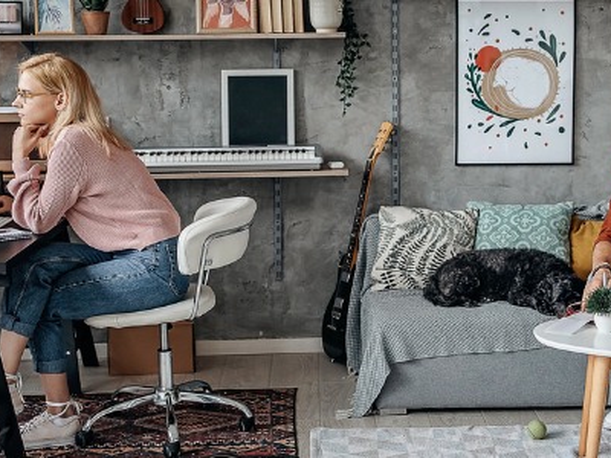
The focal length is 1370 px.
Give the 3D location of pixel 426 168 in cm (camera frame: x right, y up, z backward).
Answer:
(48, 24, -540)

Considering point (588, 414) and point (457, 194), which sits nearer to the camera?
point (588, 414)

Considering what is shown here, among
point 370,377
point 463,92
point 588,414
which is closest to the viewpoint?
point 588,414

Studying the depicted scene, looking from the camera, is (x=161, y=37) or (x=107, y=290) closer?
(x=107, y=290)

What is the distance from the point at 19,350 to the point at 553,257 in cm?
190

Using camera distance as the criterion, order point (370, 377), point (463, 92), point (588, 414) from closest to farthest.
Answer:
point (588, 414), point (370, 377), point (463, 92)

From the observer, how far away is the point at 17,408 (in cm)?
423

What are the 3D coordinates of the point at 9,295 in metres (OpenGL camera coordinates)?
(-0.86, -0.19, -4.05)

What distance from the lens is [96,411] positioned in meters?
4.62

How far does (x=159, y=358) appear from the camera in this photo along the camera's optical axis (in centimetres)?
428

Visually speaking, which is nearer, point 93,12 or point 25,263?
point 25,263

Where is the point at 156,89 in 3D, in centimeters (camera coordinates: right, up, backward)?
(-58, 54, -534)

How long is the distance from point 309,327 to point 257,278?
29 cm

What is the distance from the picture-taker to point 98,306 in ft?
13.3

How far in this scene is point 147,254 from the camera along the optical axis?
13.4 feet

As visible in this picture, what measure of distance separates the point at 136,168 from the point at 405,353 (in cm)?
108

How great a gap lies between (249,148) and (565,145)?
1.26m

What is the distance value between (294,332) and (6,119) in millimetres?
1411

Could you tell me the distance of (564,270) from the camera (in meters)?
4.75

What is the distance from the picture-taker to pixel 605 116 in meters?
5.36

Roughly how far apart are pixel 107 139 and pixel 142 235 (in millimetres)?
303

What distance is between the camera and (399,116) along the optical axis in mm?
5349

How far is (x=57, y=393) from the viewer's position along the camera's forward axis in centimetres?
421
